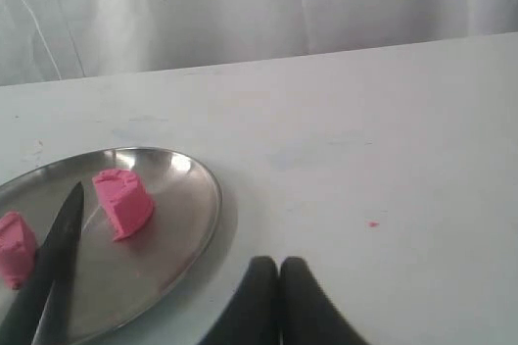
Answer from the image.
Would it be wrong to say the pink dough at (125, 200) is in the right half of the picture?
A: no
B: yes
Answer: B
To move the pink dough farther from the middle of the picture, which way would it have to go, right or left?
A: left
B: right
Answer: A
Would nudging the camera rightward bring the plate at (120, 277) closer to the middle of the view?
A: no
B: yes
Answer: A
